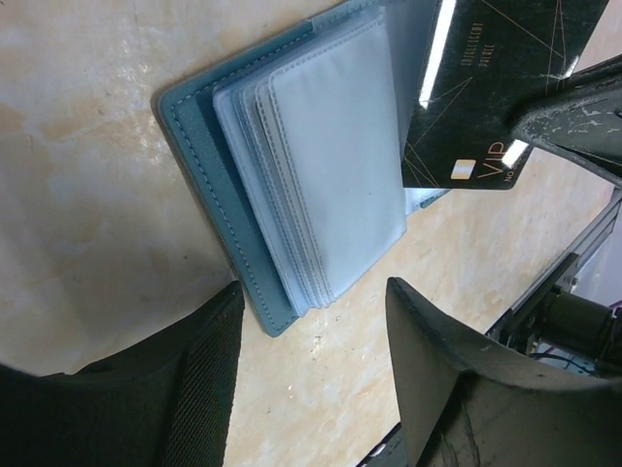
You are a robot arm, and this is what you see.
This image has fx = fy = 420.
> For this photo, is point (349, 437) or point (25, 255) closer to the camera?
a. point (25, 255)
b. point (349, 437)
a. point (25, 255)
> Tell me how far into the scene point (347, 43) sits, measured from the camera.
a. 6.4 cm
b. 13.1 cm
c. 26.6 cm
b. 13.1 cm
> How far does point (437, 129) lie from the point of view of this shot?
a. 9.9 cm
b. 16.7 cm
b. 16.7 cm
